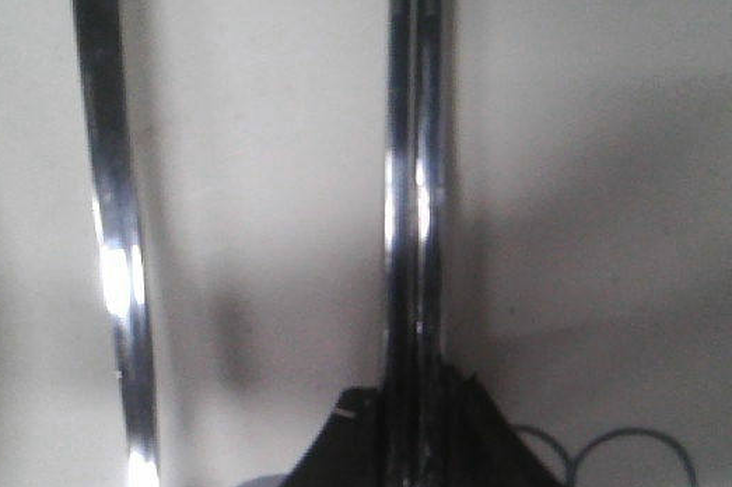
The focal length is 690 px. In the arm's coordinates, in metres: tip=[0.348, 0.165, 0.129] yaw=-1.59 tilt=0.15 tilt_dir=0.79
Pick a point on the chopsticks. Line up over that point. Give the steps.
Chopsticks: at (416, 210)
Where the gripper would land: (424, 420)
Gap right in the image ≈ -0.001 m
Gap up in the image ≈ 0.038 m
Image right, in the arm's axes = (cos(yaw), sin(yaw)) = (cos(-1.59), sin(-1.59)) = (-0.019, -1.000)
Image up, in the arm's axes = (-sin(yaw), cos(yaw)) = (1.000, -0.019)
Move = gap right × image right + gap up × image up = -0.001 × (-0.019, -1.000) + 0.038 × (1.000, -0.019) = (0.038, 0.000) m
Target = tip + move = (0.348, 0.165) + (0.038, 0.000) = (0.386, 0.165) m
Length of the move = √(0.038² + 0.000²) = 0.038 m
Already lined up (within 0.02 m)? 0.038 ≥ 0.02, so no
